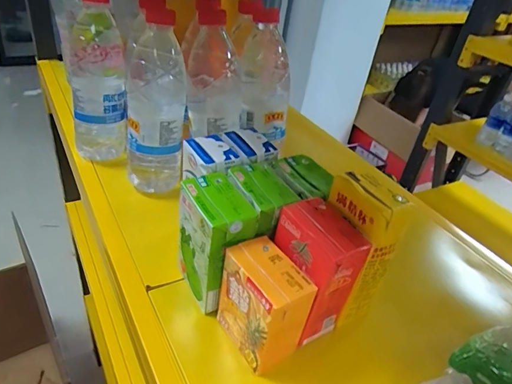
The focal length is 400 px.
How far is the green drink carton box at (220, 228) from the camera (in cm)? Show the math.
Edges: (215, 171), (215, 311)
True span: about 12.5 cm
Span in pixels = 311 - 171 = 140 px
Distance = focal length * true span / span in pixels = 400 * 12.5 / 140 = 35.7 cm
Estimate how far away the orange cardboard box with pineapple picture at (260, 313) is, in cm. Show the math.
Edges: (226, 249), (296, 349)
True span: about 9.8 cm
Span in pixels = sqrt((296 - 226)^2 + (349 - 249)^2) = 122 px
Distance = focal length * true span / span in pixels = 400 * 9.8 / 122 = 32.1 cm
